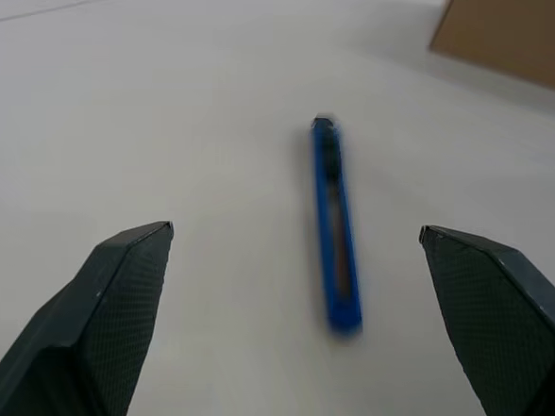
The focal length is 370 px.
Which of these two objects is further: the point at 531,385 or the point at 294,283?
the point at 294,283

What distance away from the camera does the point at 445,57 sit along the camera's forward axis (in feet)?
0.934

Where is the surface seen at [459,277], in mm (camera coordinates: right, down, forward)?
(41, 16, 84)

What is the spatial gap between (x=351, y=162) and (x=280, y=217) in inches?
2.01

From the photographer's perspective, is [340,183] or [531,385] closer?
[531,385]

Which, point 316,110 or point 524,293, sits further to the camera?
point 316,110

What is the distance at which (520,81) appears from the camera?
0.866 feet

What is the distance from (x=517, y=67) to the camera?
272mm

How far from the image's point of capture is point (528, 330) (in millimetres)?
62

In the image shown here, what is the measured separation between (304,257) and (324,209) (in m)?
0.026

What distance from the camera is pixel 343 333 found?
13.7cm

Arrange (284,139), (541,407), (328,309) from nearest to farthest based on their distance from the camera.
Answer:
(541,407) → (328,309) → (284,139)

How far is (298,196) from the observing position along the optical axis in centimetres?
17.9

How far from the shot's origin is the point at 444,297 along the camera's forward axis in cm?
9.1

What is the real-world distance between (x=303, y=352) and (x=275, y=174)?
8.8cm

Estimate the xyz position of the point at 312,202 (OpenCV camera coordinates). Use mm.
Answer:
(17, -3, 177)

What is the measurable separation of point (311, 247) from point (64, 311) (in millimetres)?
114

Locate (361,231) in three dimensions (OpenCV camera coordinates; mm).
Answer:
(37, 11, 167)

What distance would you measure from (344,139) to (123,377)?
16.5 centimetres

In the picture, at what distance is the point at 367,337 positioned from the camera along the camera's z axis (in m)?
0.135

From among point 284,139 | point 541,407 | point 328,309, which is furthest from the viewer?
point 284,139

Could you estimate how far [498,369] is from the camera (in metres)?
0.069

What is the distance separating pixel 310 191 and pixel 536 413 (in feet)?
0.429
